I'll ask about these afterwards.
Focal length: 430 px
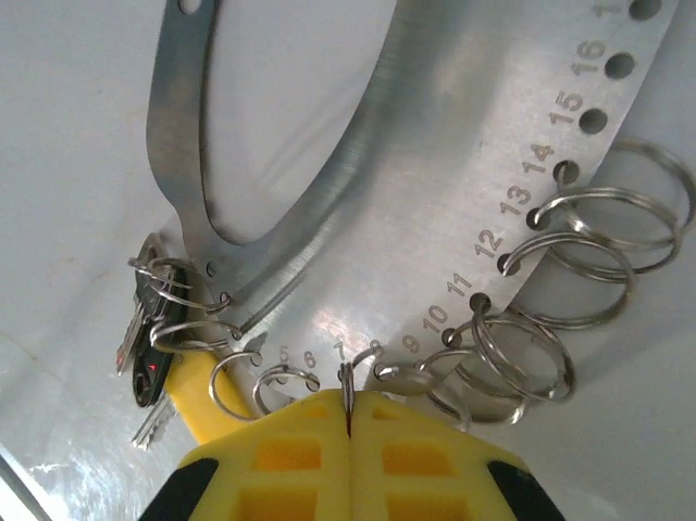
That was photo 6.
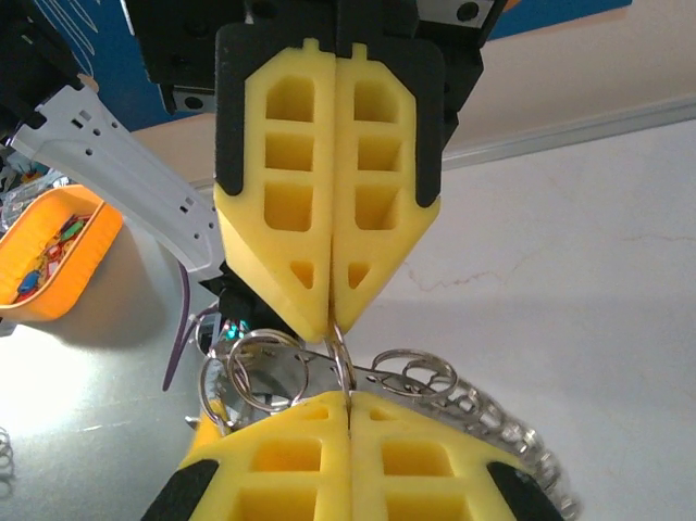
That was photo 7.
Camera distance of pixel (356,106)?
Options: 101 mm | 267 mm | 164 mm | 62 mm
101 mm
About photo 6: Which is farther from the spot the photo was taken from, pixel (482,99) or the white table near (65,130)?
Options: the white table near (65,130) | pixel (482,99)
the white table near (65,130)
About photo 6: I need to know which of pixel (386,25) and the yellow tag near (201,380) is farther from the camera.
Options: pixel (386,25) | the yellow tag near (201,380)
the yellow tag near (201,380)
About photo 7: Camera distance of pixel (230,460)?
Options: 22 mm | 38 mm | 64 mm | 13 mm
64 mm
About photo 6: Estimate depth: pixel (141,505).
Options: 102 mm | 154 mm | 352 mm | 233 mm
154 mm
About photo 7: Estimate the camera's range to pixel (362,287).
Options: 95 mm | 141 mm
95 mm
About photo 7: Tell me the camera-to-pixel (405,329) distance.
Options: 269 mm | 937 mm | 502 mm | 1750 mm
502 mm
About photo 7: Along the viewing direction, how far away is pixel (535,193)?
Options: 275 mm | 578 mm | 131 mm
578 mm
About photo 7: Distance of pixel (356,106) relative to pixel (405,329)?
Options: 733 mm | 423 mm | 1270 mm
423 mm
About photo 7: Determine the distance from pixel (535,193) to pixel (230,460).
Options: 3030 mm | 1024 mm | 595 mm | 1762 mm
595 mm
